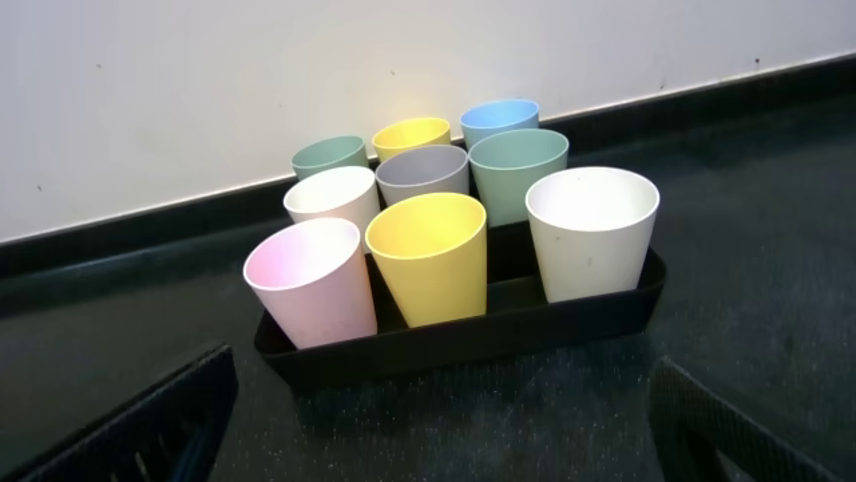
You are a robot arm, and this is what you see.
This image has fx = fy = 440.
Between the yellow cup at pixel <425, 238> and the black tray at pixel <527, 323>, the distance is 0.092 m.
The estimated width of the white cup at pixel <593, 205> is 0.068 m.
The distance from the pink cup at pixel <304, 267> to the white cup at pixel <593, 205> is 0.206 m.
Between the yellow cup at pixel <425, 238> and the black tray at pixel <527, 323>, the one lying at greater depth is the yellow cup.
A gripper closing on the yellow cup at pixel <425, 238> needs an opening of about 0.065 m.
